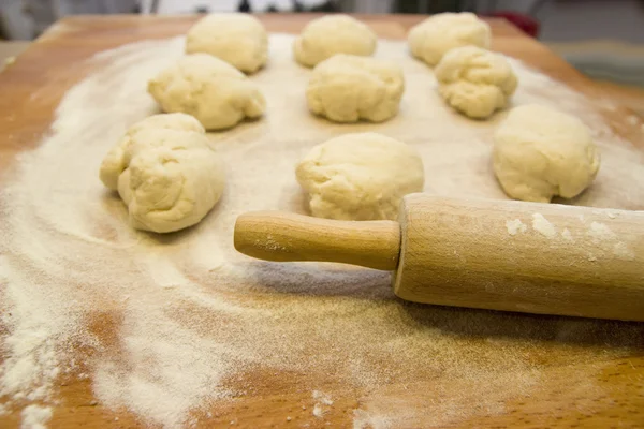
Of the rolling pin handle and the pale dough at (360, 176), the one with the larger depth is the pale dough.
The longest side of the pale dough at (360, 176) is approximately 7.7 cm.
